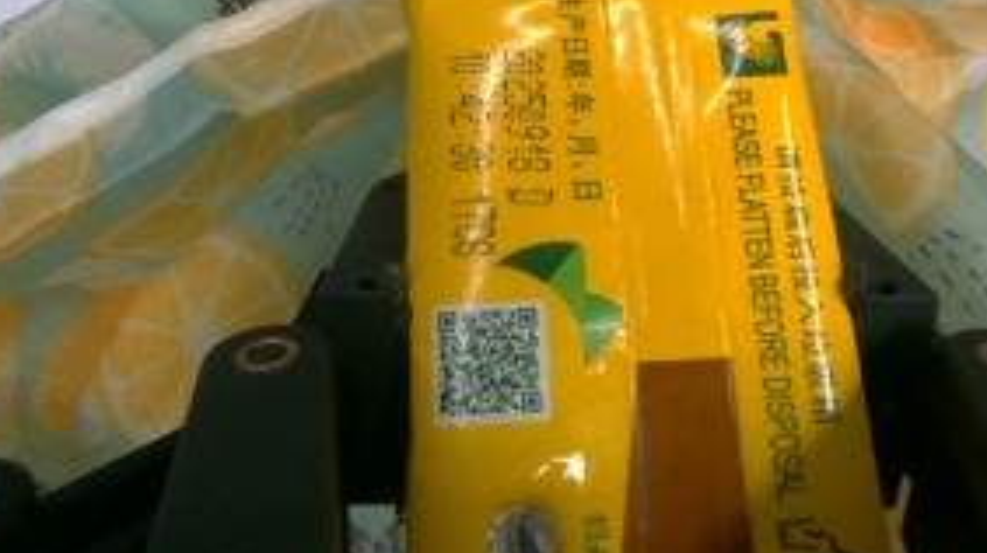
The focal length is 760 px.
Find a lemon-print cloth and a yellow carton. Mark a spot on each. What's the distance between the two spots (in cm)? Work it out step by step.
Lemon-print cloth: pixel (68, 208), depth ≈ 11.1 cm
Yellow carton: pixel (645, 463), depth ≈ 6.8 cm
Gap across the image ≈ 8.1 cm
Depth gap = 11.1 − 6.8 = 4.3 cm
Total distance = √(gap across the image² + depth gap²) = √(8.1² + 4.3²) = 9.2 cm
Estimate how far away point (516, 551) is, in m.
0.07
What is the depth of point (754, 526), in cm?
6.7
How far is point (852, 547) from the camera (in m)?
0.07
